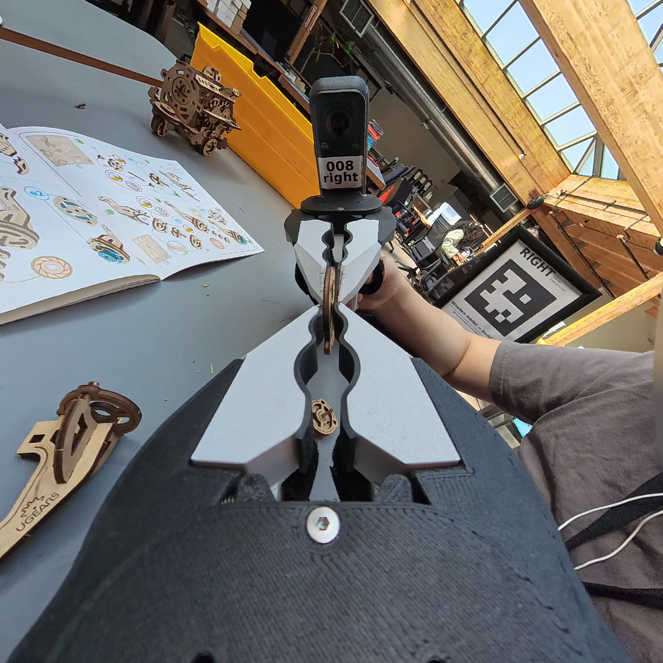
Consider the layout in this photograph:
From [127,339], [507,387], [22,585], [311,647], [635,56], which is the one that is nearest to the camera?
[311,647]

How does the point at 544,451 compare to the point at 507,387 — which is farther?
the point at 507,387

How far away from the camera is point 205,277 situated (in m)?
0.236

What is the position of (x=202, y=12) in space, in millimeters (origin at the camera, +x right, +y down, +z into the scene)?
(-1031, -2559, 2230)

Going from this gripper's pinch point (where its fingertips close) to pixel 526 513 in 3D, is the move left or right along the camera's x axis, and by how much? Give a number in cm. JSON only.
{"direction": "right", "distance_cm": 3.9}

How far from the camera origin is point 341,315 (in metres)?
0.120

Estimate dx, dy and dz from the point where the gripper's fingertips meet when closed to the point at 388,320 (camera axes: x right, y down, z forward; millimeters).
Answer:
(81, -1, 240)

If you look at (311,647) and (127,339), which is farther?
(127,339)

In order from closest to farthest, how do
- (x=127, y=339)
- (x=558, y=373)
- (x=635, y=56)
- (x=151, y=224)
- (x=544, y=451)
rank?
(x=127, y=339)
(x=151, y=224)
(x=544, y=451)
(x=558, y=373)
(x=635, y=56)

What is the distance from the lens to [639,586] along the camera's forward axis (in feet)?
0.722

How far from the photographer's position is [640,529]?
237 mm

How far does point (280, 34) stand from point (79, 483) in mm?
6839

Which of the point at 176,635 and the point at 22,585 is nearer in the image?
the point at 176,635

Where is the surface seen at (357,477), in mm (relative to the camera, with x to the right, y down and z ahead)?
(19, 107, 204)

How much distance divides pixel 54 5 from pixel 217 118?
0.260 metres

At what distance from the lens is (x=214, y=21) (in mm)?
2393

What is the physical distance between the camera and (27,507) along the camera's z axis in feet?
0.302

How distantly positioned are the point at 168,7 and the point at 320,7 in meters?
3.405

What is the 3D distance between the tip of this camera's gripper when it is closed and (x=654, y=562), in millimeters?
333

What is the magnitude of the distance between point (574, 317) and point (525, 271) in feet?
17.522

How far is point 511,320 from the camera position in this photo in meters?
0.758

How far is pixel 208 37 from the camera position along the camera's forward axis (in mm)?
414

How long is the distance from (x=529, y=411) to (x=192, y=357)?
429 millimetres

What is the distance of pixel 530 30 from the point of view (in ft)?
14.548

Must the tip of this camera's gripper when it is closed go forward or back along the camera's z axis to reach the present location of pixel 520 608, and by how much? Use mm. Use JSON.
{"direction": "back", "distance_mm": 112}

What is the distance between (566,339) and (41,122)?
4.965 m

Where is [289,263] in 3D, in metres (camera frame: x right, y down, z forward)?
(-0.054, -0.088, 0.361)
